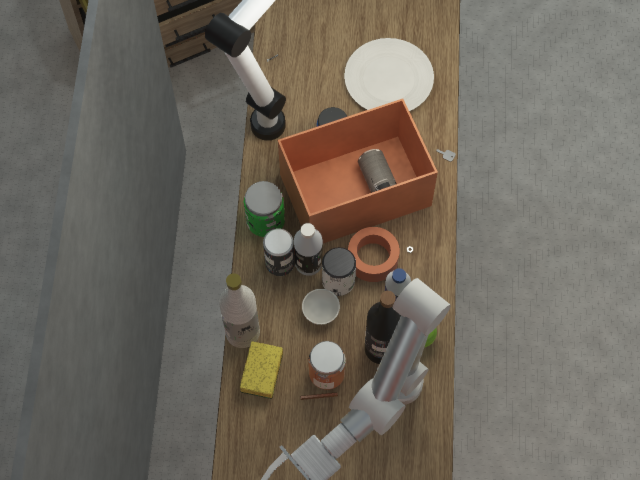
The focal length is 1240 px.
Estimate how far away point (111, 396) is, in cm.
291.7
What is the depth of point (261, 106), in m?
2.81
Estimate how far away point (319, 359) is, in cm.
259.8
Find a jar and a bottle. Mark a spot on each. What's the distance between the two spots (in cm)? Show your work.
Jar: at (264, 208), depth ~ 272.9 cm
Bottle: at (380, 326), depth ~ 252.3 cm
Offset across the image ~ 34.7 cm
Depth offset = 272.9 - 252.3 = 20.6 cm
Straight-line distance = sqrt(offset across the image**2 + depth offset**2) = sqrt(34.7**2 + 20.6**2) = 40.4 cm
